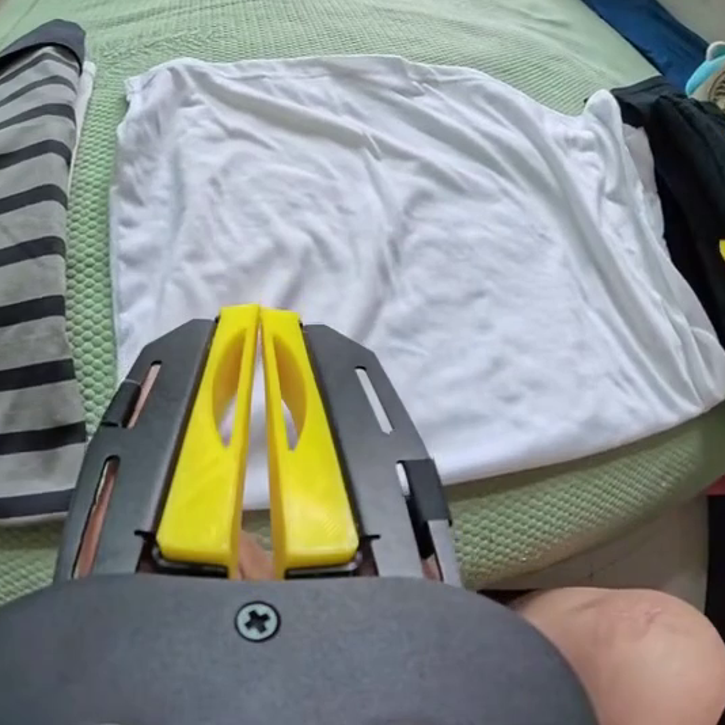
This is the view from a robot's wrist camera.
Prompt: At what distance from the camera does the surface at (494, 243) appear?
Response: 328 millimetres

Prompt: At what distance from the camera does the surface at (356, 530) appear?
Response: 71 millimetres

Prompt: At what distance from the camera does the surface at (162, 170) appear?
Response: 244 millimetres

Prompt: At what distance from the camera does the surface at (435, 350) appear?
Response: 283 millimetres

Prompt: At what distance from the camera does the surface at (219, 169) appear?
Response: 262 millimetres

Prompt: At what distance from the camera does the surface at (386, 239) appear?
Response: 294 millimetres

